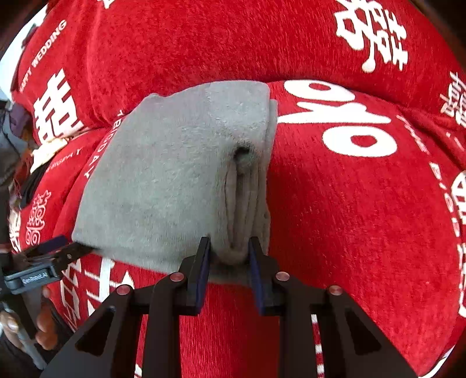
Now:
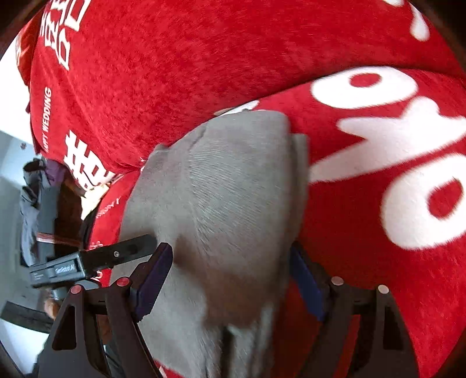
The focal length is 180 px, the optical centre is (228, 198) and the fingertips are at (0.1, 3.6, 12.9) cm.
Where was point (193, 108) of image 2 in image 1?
[196, 75]
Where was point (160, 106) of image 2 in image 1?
[173, 64]
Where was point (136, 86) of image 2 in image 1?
[166, 42]
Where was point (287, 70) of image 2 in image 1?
[271, 69]
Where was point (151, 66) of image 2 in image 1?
[188, 33]
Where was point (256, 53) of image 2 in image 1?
[258, 53]
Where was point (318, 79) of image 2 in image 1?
[289, 80]
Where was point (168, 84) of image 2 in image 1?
[191, 50]
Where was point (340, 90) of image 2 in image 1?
[302, 87]
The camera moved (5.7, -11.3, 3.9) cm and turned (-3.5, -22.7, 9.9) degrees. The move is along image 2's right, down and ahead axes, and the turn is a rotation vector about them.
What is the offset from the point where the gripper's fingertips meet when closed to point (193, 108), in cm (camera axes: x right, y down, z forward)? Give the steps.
Match in image 1: (196, 75)
Lens distortion: too large to triangulate
Depth ≈ 22.6 cm
Right of the camera ≈ -4.9 cm
Down from the camera ≈ -12.6 cm
From the fingertips = (right, down, depth) - fingertips = (-4.9, -12.6, 22.6) - (0.1, 3.6, 12.9) = (-5.0, -16.2, 9.7) cm
Between the fingers? no
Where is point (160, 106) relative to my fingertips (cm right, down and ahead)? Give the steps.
Match in image 1: (173, 64)
Lens distortion: too large to triangulate
Depth ≈ 21.9 cm
Right of the camera ≈ -9.8 cm
Down from the camera ≈ -13.1 cm
From the fingertips = (right, down, depth) - fingertips = (-9.8, -13.1, 21.9) - (0.1, 3.6, 12.9) = (-9.9, -16.7, 9.0) cm
Between the fingers? no
